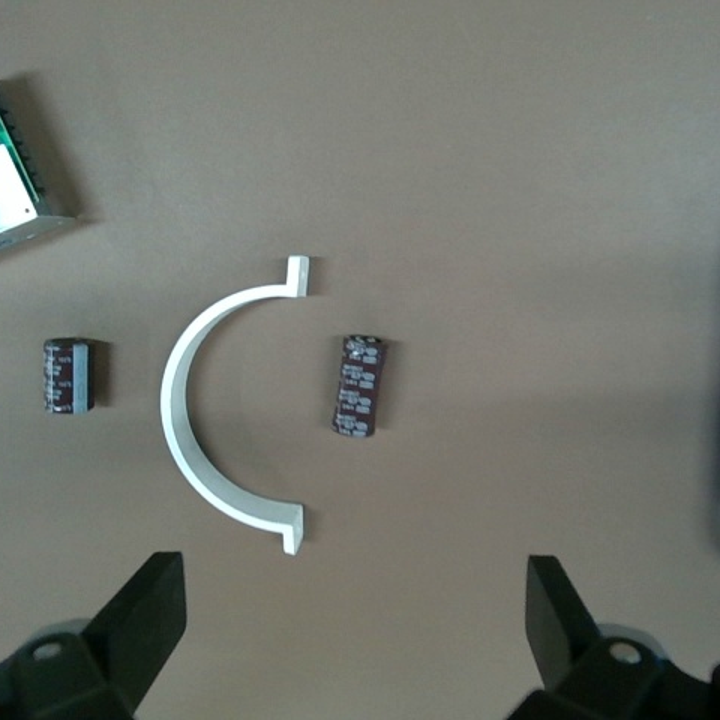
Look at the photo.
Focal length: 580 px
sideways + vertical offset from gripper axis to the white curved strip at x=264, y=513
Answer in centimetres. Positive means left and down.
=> [7.7, 5.9]
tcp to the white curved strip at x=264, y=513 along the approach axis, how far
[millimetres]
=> 228
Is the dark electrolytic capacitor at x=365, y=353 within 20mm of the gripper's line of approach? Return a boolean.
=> False
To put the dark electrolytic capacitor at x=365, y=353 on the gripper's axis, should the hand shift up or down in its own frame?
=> up
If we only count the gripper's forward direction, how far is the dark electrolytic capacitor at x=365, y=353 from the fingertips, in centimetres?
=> 19.9
